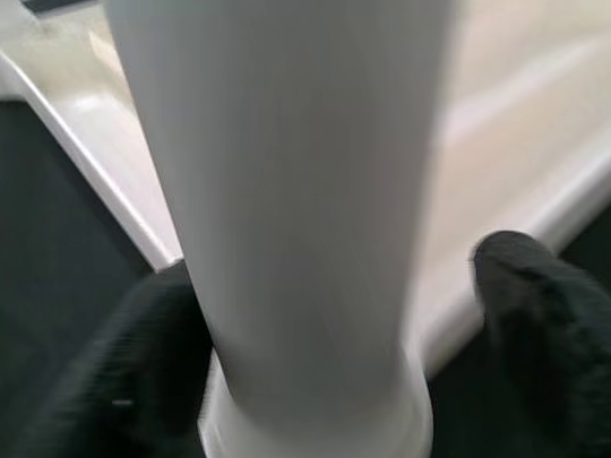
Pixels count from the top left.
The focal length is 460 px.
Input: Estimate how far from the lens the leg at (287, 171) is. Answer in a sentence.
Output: In this image, the depth of the leg at (287, 171) is roughly 0.051 m.
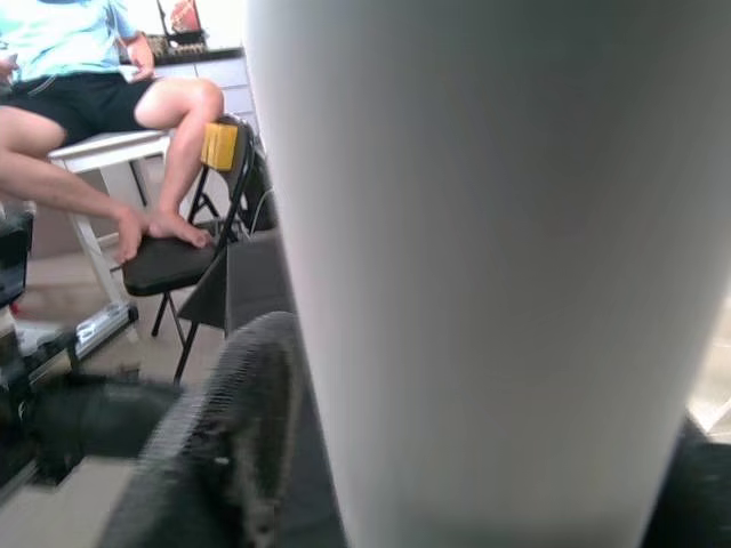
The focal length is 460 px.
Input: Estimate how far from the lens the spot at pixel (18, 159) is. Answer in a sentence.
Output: In this image, the depth of the spot at pixel (18, 159) is roughly 0.993 m.
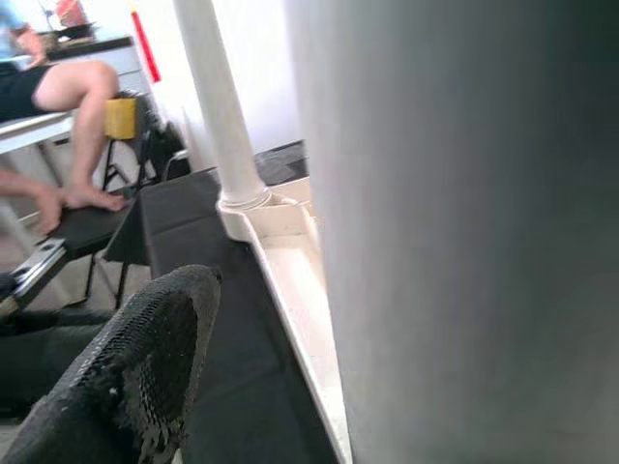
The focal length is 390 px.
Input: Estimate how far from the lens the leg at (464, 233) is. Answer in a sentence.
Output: In this image, the depth of the leg at (464, 233) is roughly 0.060 m.
